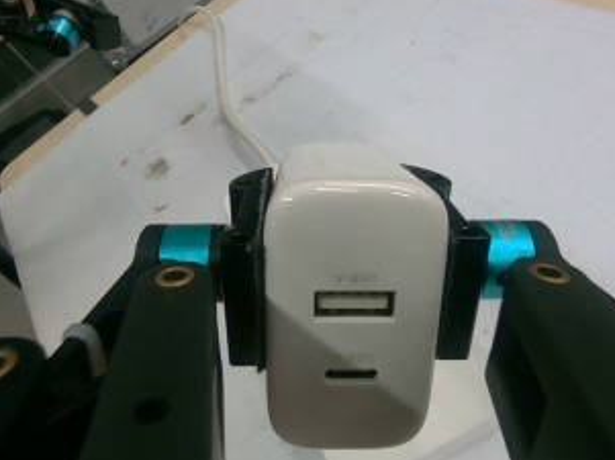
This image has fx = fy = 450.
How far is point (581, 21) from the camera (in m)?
0.339
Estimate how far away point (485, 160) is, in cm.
30.2
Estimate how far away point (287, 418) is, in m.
0.092
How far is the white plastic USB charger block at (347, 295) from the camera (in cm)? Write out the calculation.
Real size ≈ 3.3 cm
Edges: (266, 295), (440, 295)
Size in the image = 440 − 266 = 174 px
Distance = focal length × real size ÷ size in the image = 450 × 3.3 ÷ 174 = 8.5 cm
